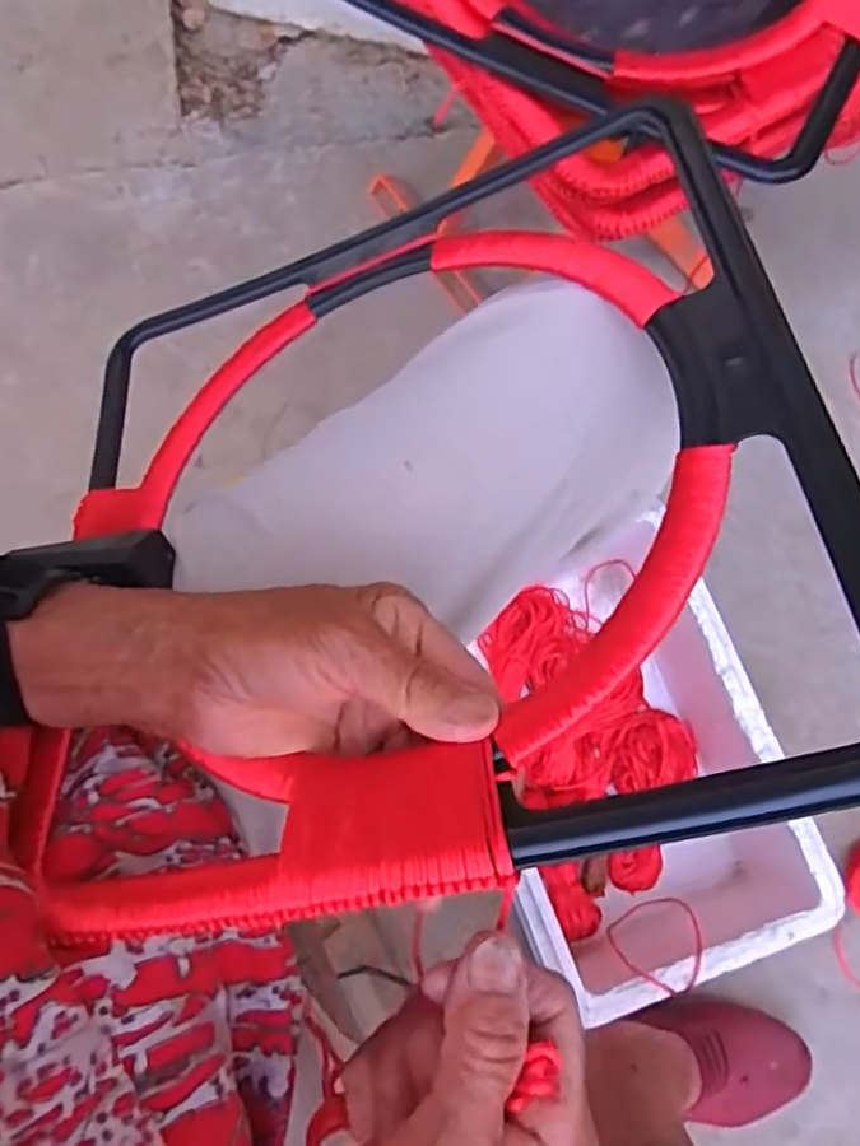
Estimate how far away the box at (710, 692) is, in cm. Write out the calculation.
Edges: (553, 585), (731, 973)
Actual size ≈ 34.4 cm
Size in the image = √((731 − 553)² + (973 − 585)²) = 427 px
Focal length ≈ 790 px
Distance = focal length × actual size ÷ size in the image = 790 × 34.4 ÷ 427 = 63.6 cm
